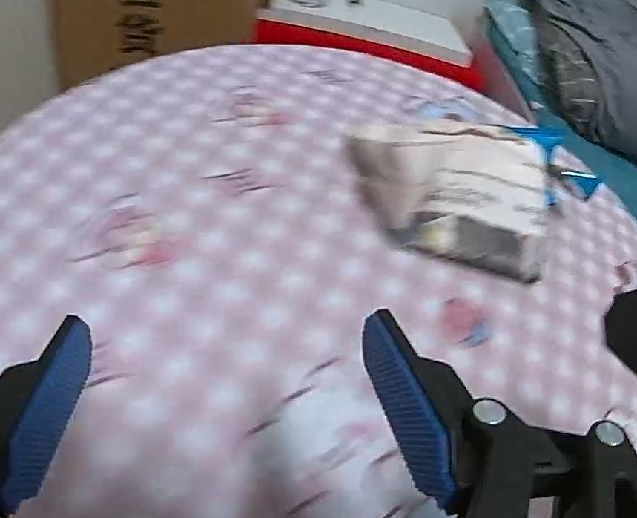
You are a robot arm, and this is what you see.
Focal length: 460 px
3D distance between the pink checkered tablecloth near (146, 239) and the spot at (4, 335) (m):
0.091
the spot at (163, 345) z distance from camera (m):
0.197
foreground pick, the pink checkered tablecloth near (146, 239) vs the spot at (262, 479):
spot at (262, 479)
